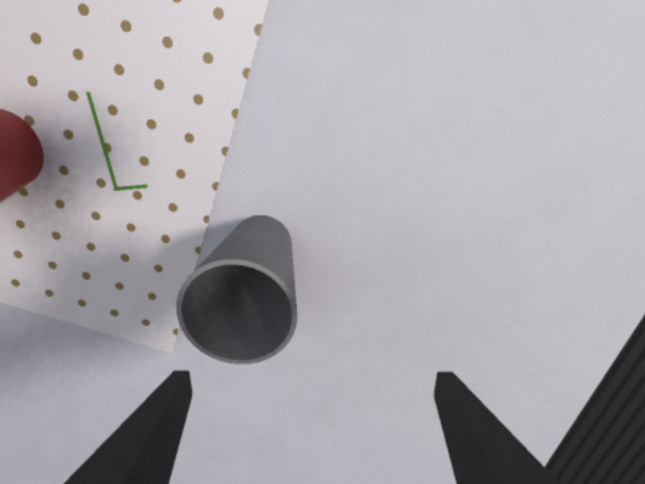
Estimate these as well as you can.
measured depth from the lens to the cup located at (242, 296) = 309 millimeters
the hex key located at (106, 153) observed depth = 313 millimeters
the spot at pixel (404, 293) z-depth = 360 millimeters
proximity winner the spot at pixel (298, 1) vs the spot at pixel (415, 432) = the spot at pixel (298, 1)
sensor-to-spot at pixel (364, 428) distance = 414 millimeters
